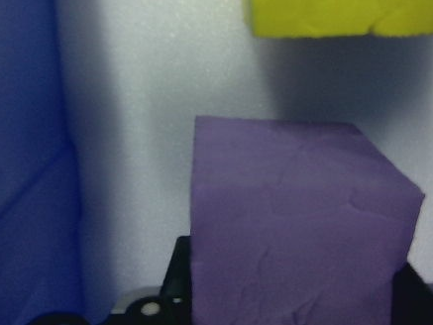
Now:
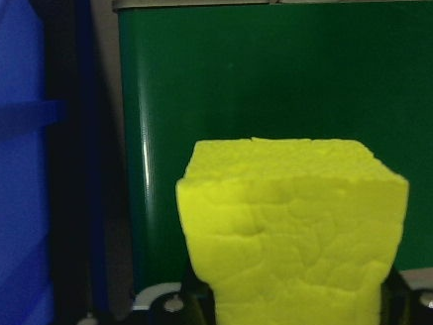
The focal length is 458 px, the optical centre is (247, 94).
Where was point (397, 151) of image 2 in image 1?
out of view
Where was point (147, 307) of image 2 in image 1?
on the gripper
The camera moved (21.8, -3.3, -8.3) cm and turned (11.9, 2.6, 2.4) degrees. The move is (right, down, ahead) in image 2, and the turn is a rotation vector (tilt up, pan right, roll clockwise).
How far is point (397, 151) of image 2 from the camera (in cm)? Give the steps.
Match in image 1: out of view, so can't triangulate
Depth ≈ 25.4 cm
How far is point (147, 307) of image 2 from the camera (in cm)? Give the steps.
Match in image 1: it moves with the camera, so can't triangulate
Depth ≈ 11.0 cm
